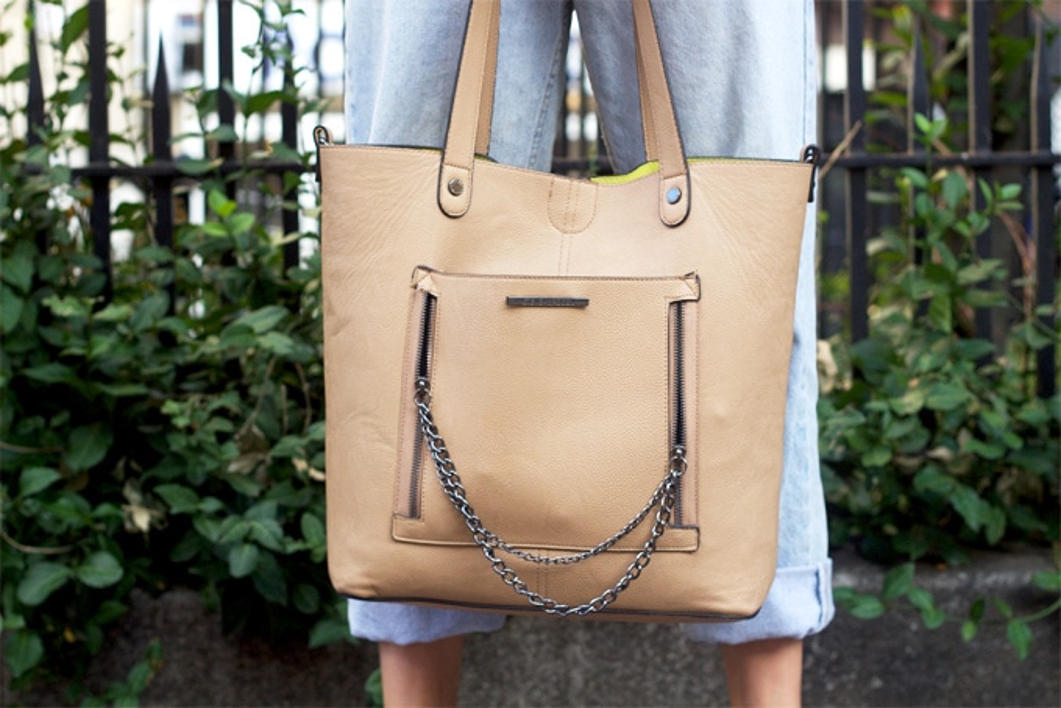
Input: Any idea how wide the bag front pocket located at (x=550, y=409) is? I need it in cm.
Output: 21.7
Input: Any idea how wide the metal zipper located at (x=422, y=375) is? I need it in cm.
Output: 1.2
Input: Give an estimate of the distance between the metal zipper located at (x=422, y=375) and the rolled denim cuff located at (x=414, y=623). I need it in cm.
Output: 24.7
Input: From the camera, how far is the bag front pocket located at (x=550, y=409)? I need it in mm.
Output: 1221
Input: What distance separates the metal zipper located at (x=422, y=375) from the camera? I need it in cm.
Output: 124.6
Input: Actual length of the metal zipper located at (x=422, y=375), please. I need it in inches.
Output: 6.7
